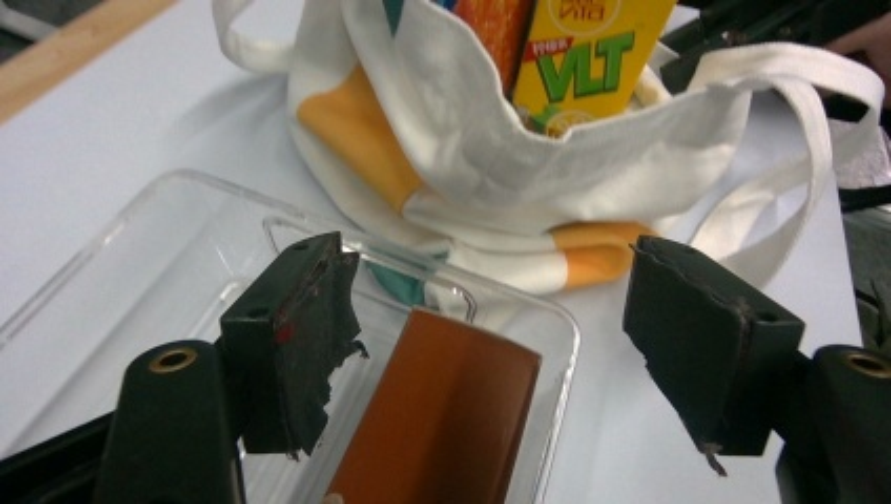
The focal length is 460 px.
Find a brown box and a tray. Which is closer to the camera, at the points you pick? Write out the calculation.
Brown box: pixel (442, 421), depth ~ 14.1 cm
Tray: pixel (135, 261), depth ~ 23.0 cm
Compare the depths: 14.1 < 23.0
Closer to the camera: brown box
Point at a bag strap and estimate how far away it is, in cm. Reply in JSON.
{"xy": [810, 137], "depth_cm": 15.6}
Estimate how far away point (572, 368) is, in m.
0.213
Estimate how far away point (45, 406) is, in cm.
18.9
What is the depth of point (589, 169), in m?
0.168
